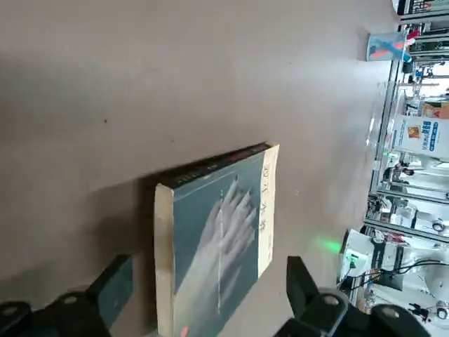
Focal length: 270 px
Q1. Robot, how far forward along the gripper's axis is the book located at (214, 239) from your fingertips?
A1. 6.3 centimetres forward.

